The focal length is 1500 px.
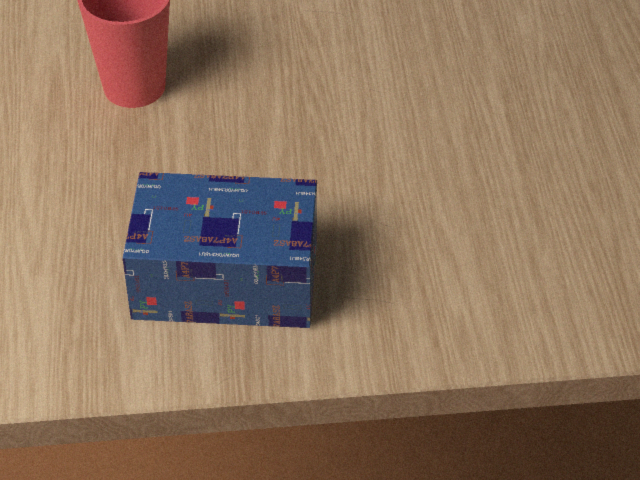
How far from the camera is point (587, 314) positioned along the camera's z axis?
0.98 metres

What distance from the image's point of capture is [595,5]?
3.910ft

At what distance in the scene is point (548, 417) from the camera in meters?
2.05

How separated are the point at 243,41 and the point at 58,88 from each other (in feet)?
0.48

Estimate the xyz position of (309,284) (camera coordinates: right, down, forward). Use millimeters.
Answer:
(-7, 28, 935)

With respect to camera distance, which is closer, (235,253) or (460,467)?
(235,253)

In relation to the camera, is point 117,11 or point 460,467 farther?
point 460,467

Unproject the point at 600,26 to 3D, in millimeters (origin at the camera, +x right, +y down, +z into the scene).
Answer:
(219, -167, 1174)

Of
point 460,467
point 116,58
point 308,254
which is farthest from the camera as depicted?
point 460,467

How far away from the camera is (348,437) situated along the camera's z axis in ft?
6.66

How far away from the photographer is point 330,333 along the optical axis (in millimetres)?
965

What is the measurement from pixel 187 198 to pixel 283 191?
6.2cm

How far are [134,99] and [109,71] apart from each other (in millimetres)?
31

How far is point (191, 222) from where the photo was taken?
3.106 feet

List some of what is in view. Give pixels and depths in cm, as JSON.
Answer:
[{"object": "cup", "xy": [129, 47], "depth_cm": 105.6}]

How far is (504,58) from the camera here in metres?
1.15

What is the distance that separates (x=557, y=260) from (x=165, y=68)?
321 mm

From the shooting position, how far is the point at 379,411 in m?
0.95
